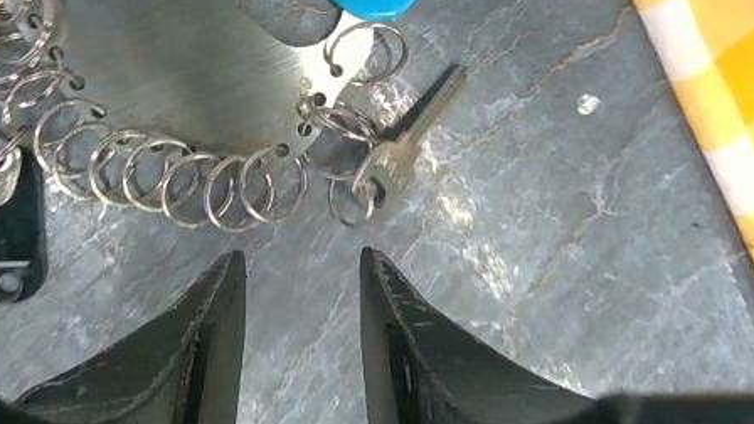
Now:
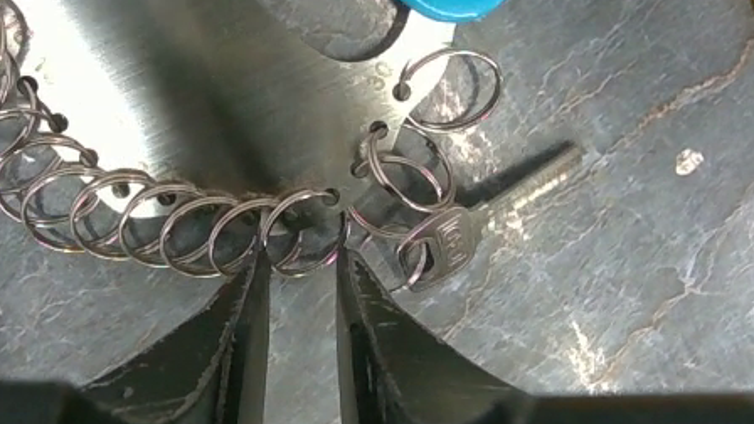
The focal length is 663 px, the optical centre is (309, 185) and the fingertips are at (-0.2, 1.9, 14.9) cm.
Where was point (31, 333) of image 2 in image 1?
[73, 253]
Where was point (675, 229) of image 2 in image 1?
[584, 159]
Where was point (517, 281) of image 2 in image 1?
[462, 204]
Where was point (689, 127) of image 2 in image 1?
[584, 76]
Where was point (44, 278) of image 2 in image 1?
[81, 208]
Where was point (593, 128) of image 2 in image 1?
[510, 78]
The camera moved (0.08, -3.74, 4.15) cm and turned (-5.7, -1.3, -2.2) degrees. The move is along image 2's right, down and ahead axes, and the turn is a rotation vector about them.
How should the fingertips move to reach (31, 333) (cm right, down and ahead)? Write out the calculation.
Same point in image 1: (73, 253)
Lens distortion: small
With the camera's turn undone = (73, 253) rotated by (5.7, 1.3, 2.2) degrees = (90, 178)
Shift in y = 178 − 333 = -155 px
Pixels from centre = 178 − 185 = -7 px
Depth = (focal length × move down − pixels from centre × move ahead) ÷ shift = (663 × (-3.74) − (-7) × 4.15) ÷ (-155) = (-2479.62 − (-29.05)) ÷ (-155) = -2450.57 ÷ (-155) = 15.8 cm
Right of the camera = (x − centre x) × depth ÷ focal length = (31 − 309) × 15.8 ÷ 663 = -6.6 cm
Down from the camera = (y − centre y) × depth ÷ focal length = (333 − 185) × 15.8 ÷ 663 = 3.5 cm
Offset = (right, down, depth) − fingertips = (-6.6, 3.5, 15.8) − (-0.2, 1.9, 14.9) = (-6.4, 1.6, 0.9) cm
Is that point where the fingertips would close? no
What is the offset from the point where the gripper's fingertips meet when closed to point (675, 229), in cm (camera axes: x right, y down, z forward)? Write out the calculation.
Same point in image 1: (584, 159)
Lens distortion: small
With the camera's turn undone = (584, 159) rotated by (5.7, 1.3, 2.2) degrees = (606, 103)
Shift in y = 103 − 229 = -126 px
Pixels from centre = 103 − 185 = -82 px
Depth = (focal length × move down − pixels from centre × move ahead) ÷ shift = (663 × (-3.74) − (-82) × 4.15) ÷ (-126) = (-2479.62 − (-340.3)) ÷ (-126) = -2139.32 ÷ (-126) = 17.0 cm
Right of the camera = (x − centre x) × depth ÷ focal length = (675 − 309) × 17.0 ÷ 663 = 9.4 cm
Down from the camera = (y − centre y) × depth ÷ focal length = (229 − 185) × 17.0 ÷ 663 = 1.1 cm
Offset = (right, down, depth) − fingertips = (9.4, 1.1, 17.0) − (-0.2, 1.9, 14.9) = (9.6, -0.8, 2.1) cm
Is that point where the fingertips would close? no
